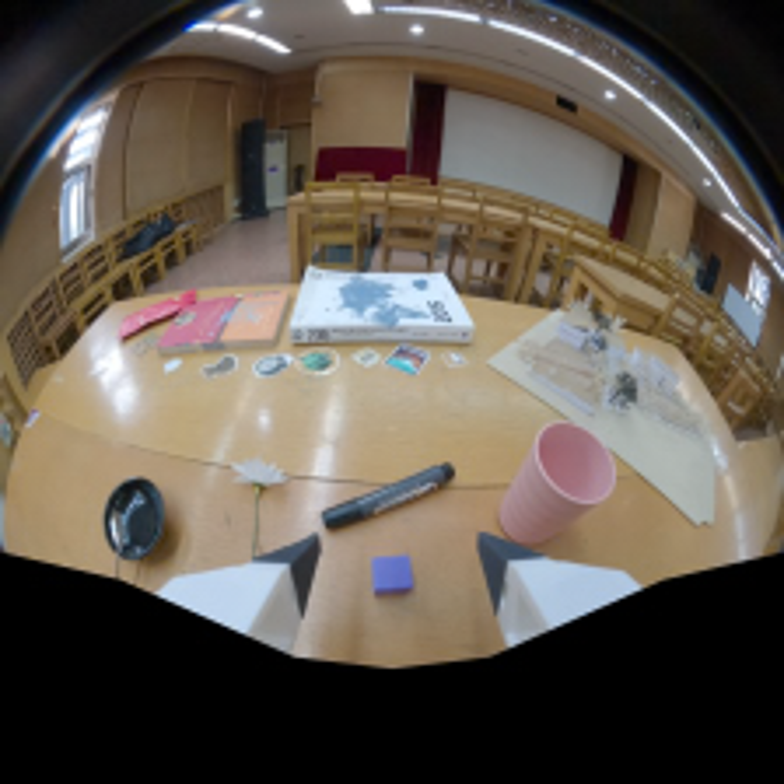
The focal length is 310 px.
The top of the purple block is 29mm above the tabletop.
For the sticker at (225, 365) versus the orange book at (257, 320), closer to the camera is the sticker.
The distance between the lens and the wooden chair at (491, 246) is 2169mm.
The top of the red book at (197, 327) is 18mm above the tabletop.
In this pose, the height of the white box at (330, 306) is 33mm.
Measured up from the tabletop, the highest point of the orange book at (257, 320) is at 16mm.
